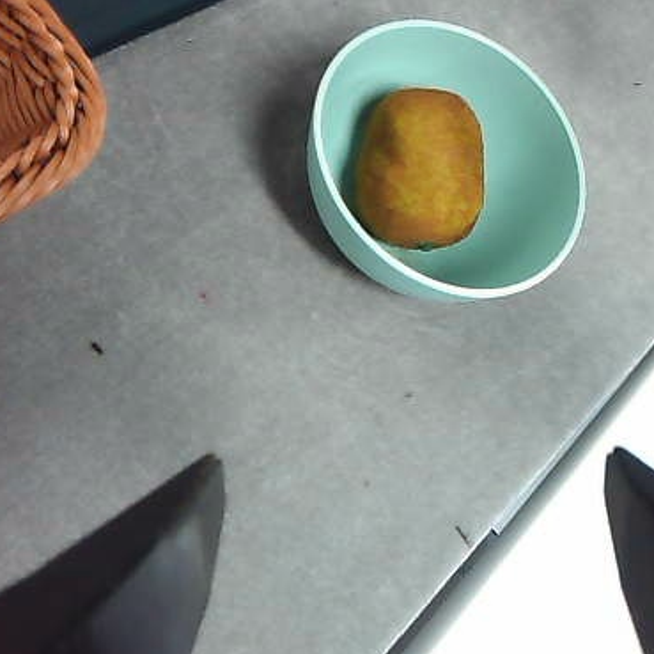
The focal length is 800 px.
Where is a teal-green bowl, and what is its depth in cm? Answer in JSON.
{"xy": [532, 234], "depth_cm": 34.3}
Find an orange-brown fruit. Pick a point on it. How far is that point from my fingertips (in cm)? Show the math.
Where the fingertips would meet: at (424, 474), depth: about 12.3 cm
Orange-brown fruit: at (420, 169), depth: about 32.2 cm
Forward = object depth - fingertip depth = 32.2 - 12.3 = 19.9 cm
Right of the fingertips: about 0.0 cm
Down from the fingertips: about -7.5 cm
Straight-line distance = sqrt(forward^2 + right^2 + down^2) = sqrt(19.9^2 + 0.0^2 + (-7.5)^2) = 21.3 cm
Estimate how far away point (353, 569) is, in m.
0.304
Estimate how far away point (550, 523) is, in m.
0.345
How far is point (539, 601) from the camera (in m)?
0.331
